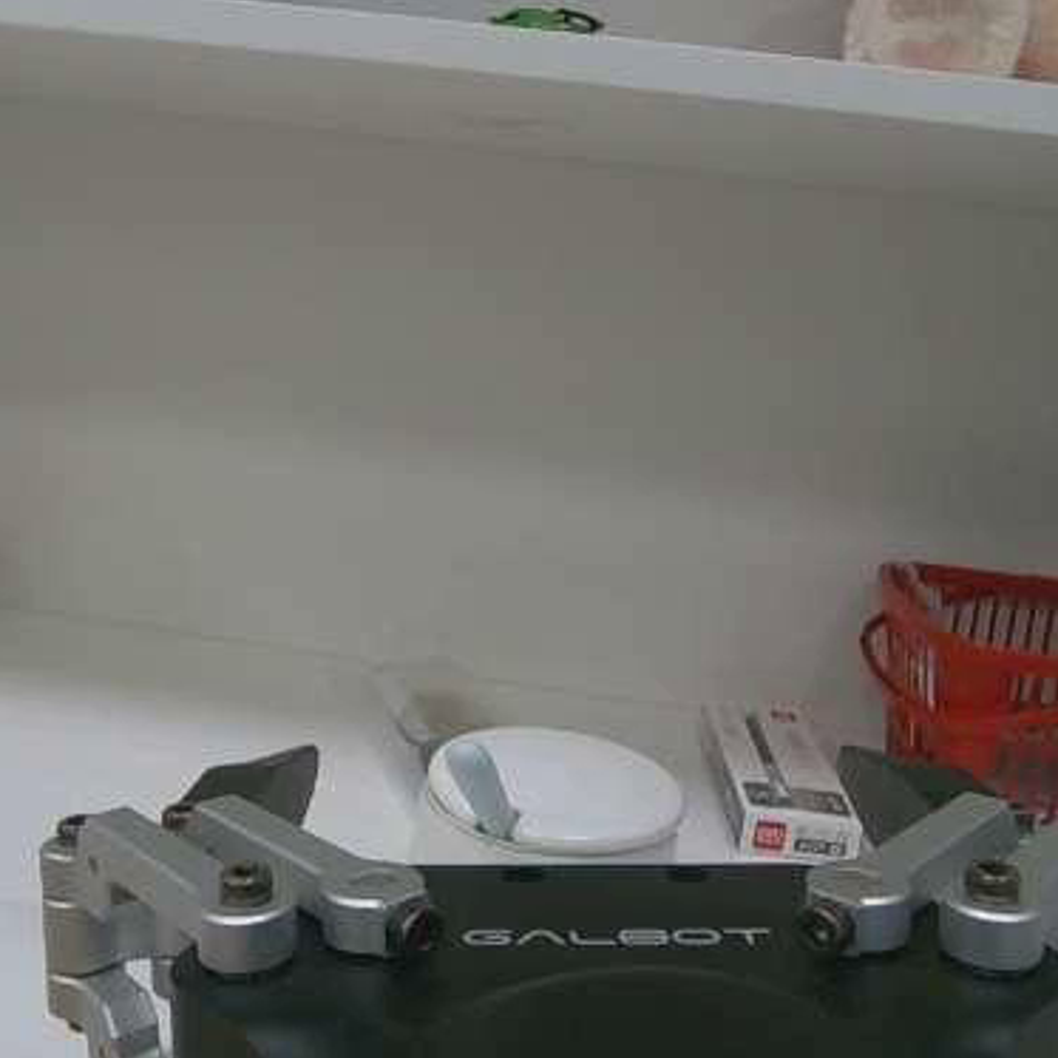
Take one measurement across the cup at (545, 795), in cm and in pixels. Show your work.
True span ≈ 8.5 cm
Endpoints: (418, 795), (682, 795)
Span in the image = 682 - 418 = 264 px
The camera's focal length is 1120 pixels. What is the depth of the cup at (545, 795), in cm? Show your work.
Distance from the camera = focal length · true span / span in the image = 1120 · 8.5 / 264 = 36.1 cm
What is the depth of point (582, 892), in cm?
14.0
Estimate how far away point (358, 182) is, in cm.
66.8
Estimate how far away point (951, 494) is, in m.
0.67
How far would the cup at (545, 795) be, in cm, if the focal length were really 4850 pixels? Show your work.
Distance from the camera = focal length · true span / span in the image = 4850 · 8.5 / 264 = 156.2 cm
